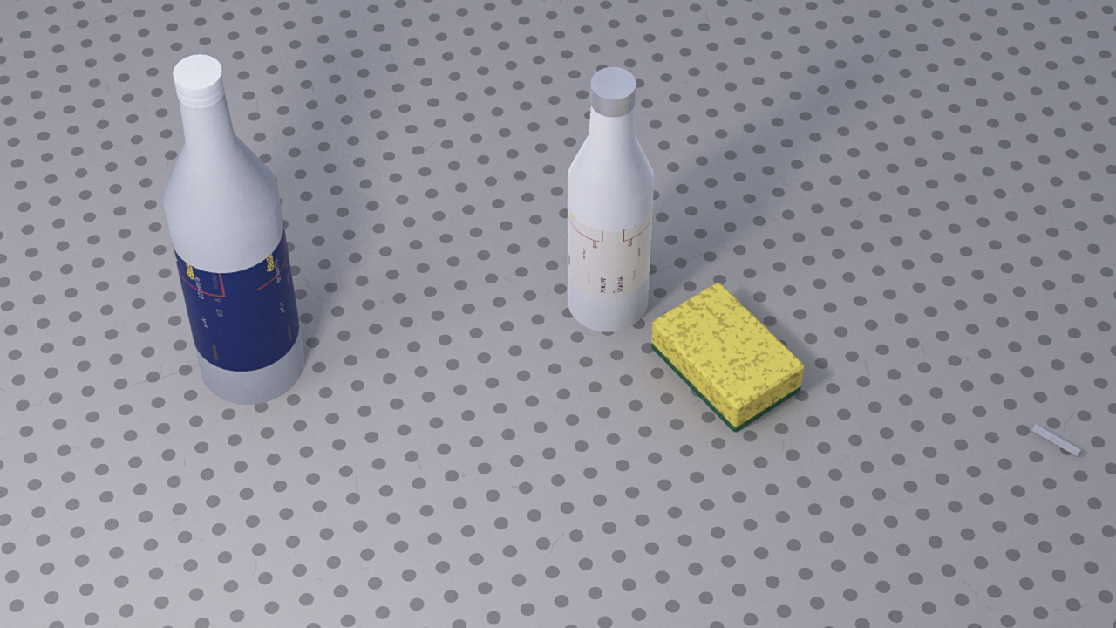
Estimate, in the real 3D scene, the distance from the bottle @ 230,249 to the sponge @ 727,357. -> About 1.2 ft, straight-line.
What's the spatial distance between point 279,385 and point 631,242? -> 0.9 ft or so.
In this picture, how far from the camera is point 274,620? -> That's 4.7 ft.
